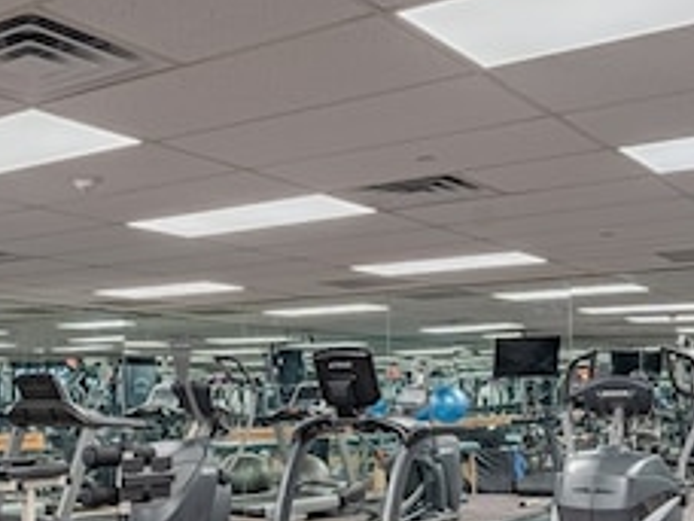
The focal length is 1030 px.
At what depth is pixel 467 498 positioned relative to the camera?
42.2 ft

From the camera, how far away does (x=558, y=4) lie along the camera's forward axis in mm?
3558

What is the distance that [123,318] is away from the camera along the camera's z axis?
11875mm

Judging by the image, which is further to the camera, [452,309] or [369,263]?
[452,309]

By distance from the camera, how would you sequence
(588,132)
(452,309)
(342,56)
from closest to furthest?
1. (342,56)
2. (588,132)
3. (452,309)

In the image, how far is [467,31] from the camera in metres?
3.69

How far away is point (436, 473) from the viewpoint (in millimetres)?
9416

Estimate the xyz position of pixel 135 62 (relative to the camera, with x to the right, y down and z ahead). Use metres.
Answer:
(-0.76, -0.71, 3.70)

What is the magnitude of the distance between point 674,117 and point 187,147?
2055 mm

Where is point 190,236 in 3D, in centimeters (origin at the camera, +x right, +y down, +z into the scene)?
(-107, -17, 706)

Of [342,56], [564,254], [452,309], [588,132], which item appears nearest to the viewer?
[342,56]

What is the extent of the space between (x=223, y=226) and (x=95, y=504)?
3.40m

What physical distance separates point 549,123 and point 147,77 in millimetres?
1820

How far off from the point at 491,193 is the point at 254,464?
516 cm

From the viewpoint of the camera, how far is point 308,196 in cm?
606

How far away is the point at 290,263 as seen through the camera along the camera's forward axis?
842cm

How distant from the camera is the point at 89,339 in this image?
13036 millimetres

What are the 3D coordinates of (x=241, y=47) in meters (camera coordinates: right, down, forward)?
(-0.37, -0.73, 3.65)

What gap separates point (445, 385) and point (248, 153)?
7080mm

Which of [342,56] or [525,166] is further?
[525,166]

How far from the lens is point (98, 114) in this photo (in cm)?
428

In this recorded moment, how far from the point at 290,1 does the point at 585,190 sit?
10.5 ft
